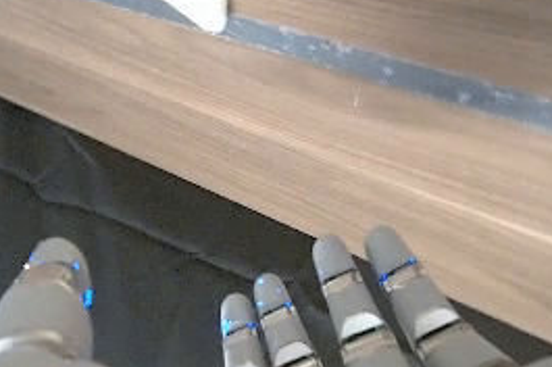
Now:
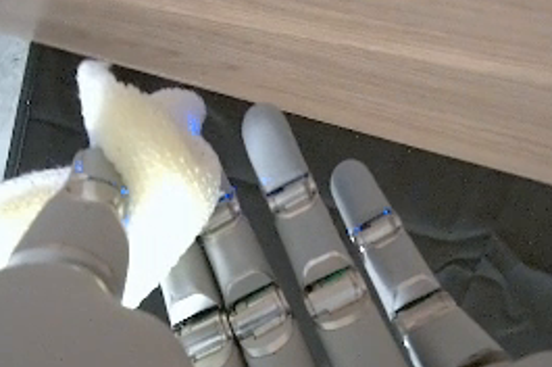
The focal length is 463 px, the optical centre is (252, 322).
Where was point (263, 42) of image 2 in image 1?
[112, 88]
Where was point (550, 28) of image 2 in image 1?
[287, 101]
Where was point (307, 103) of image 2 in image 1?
[158, 154]
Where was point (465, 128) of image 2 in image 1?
[271, 189]
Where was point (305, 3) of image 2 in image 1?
[132, 56]
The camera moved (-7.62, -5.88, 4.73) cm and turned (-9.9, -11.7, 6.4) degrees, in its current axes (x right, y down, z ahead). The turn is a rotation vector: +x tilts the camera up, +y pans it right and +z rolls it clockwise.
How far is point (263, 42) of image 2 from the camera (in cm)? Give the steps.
In image 1: (112, 88)
Lens distortion: small, but non-square pixels can throw off triangulation
Depth by eye ≈ 35.5 cm
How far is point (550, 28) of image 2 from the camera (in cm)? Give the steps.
In image 1: (287, 101)
Lens distortion: small, but non-square pixels can throw off triangulation
Depth by eye ≈ 21.6 cm
